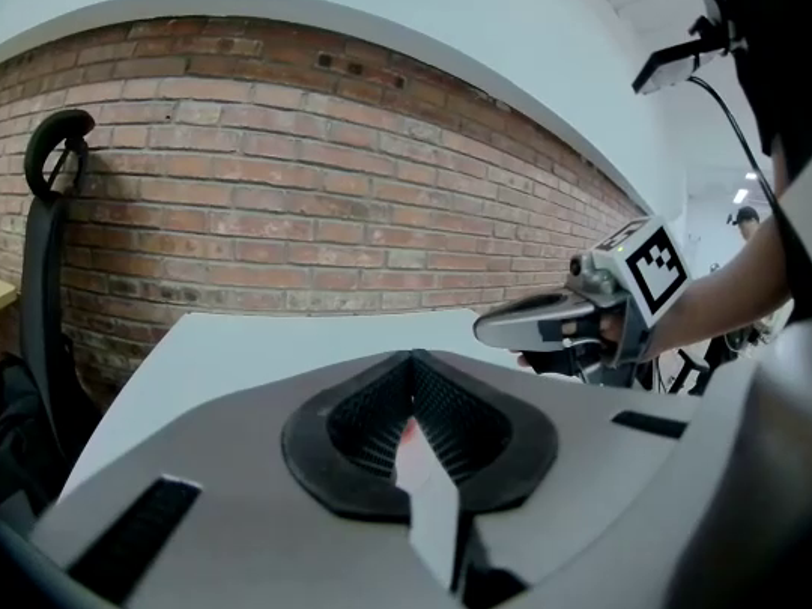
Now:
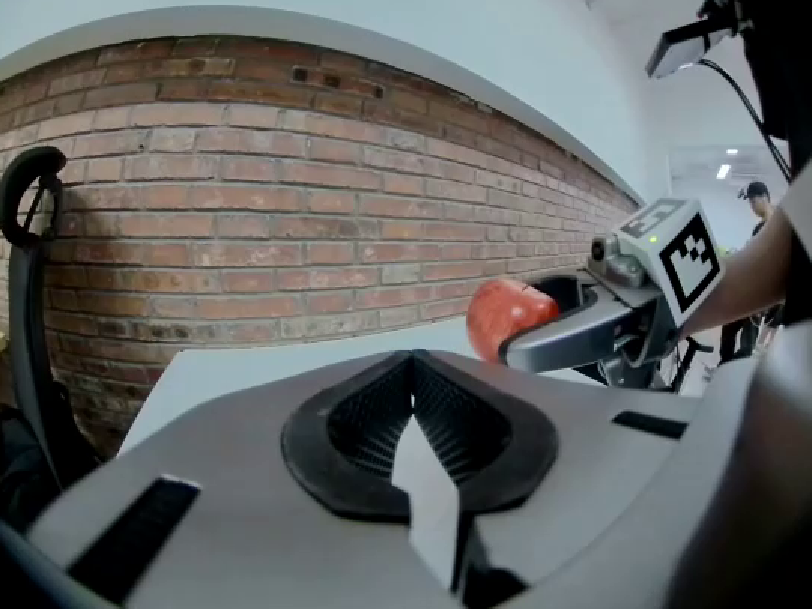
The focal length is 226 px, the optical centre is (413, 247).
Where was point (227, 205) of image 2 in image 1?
[247, 178]
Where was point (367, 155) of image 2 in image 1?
[384, 142]
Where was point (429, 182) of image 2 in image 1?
[441, 173]
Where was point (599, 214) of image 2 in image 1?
[609, 224]
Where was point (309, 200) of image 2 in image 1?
[324, 180]
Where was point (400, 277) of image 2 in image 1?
[406, 262]
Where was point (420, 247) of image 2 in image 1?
[427, 235]
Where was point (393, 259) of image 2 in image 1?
[400, 244]
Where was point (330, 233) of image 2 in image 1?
[341, 213]
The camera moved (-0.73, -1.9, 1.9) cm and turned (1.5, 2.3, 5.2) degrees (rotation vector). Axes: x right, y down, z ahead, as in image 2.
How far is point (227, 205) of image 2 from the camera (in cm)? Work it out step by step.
In image 1: (247, 178)
Lens distortion: too large to triangulate
Depth ≈ 38.7 cm
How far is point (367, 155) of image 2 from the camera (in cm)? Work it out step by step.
In image 1: (384, 142)
Lens distortion: small
With the camera's turn undone = (384, 142) rotated by (-1.5, -2.3, -5.2) degrees = (366, 152)
Disparity in y = 152 - 155 = -3 px, too small to triangulate
Depth ≈ 51.9 cm
